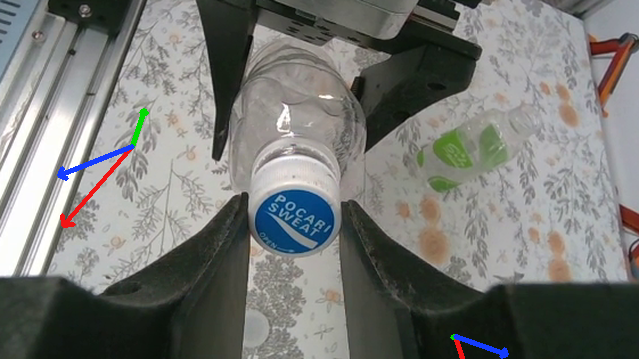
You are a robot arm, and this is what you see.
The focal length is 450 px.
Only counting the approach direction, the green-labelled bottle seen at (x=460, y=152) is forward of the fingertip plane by 217 millimeters.
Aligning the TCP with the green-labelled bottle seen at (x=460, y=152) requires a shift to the right.
